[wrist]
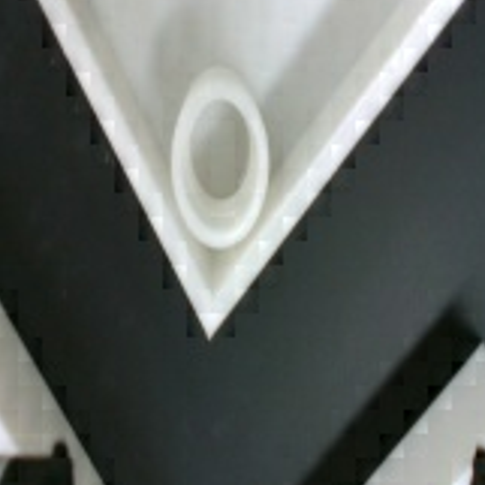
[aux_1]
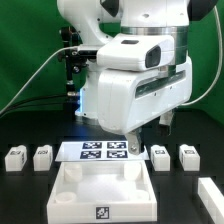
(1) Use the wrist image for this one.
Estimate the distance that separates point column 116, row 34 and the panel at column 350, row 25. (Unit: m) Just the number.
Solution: 0.086
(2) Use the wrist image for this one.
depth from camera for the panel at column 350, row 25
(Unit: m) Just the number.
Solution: 0.176
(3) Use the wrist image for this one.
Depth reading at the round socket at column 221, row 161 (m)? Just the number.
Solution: 0.179
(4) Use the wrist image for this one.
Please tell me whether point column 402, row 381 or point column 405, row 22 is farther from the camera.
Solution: point column 402, row 381
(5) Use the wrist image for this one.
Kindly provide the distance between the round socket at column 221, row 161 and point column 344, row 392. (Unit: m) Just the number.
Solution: 0.079
